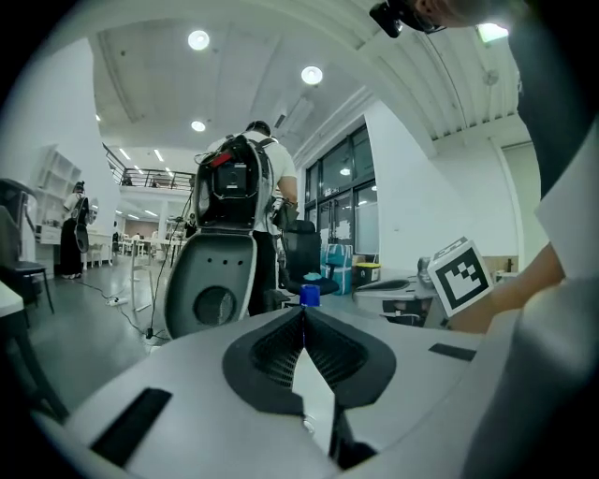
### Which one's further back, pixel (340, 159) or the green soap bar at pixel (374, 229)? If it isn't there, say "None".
None

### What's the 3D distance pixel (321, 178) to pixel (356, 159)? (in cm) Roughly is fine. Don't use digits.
One hundred fifty-nine centimetres

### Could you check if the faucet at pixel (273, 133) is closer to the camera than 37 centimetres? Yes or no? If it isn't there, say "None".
None

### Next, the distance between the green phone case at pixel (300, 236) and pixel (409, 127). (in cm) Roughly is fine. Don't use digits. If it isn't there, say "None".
None

